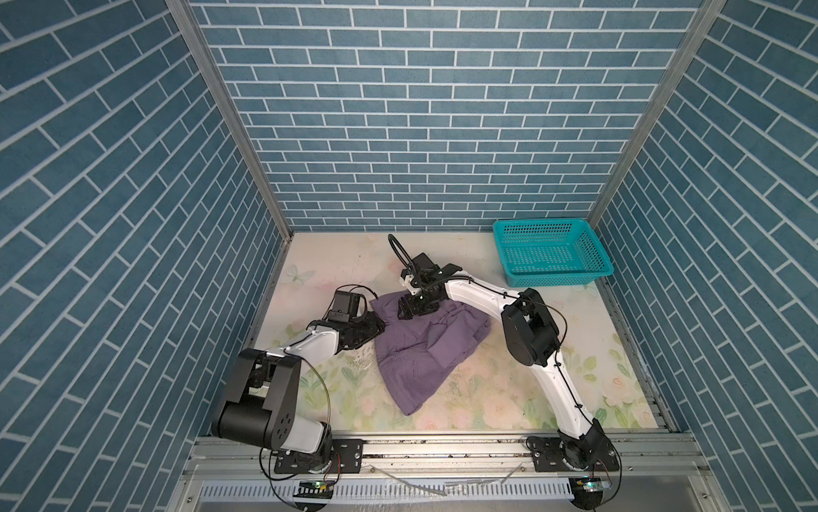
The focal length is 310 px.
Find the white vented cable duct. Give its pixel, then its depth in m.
(253, 493), 0.711 m
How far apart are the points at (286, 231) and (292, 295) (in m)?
0.30
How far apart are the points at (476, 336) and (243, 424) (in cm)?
62.7
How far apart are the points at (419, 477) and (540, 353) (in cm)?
41.8
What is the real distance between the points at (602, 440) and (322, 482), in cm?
63.2
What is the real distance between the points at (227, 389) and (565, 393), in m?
0.60
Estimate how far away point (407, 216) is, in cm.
122.3
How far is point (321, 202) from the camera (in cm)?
115.9
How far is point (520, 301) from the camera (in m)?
0.63
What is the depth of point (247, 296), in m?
1.00
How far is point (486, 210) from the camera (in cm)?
119.1
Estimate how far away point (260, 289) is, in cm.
108.7
